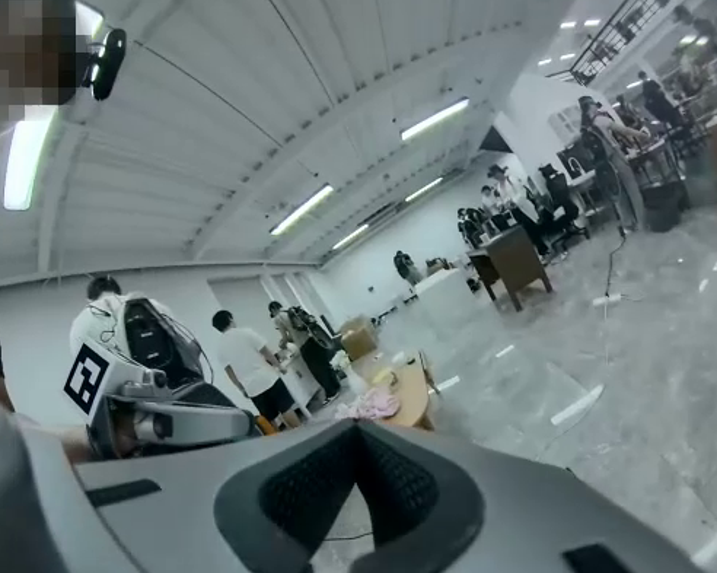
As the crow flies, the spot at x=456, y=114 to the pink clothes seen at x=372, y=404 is 4.6 m.
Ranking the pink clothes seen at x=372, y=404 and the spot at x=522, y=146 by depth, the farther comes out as the spot at x=522, y=146.
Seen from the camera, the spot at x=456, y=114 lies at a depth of 3.3 m.
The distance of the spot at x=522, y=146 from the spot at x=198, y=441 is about 5.5 m.
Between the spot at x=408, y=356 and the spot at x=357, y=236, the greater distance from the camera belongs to the spot at x=357, y=236.
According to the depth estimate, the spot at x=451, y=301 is 3.1 m from the camera.
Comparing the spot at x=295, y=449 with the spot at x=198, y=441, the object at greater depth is the spot at x=198, y=441.
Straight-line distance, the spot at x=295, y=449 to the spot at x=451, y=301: 3.4 m.
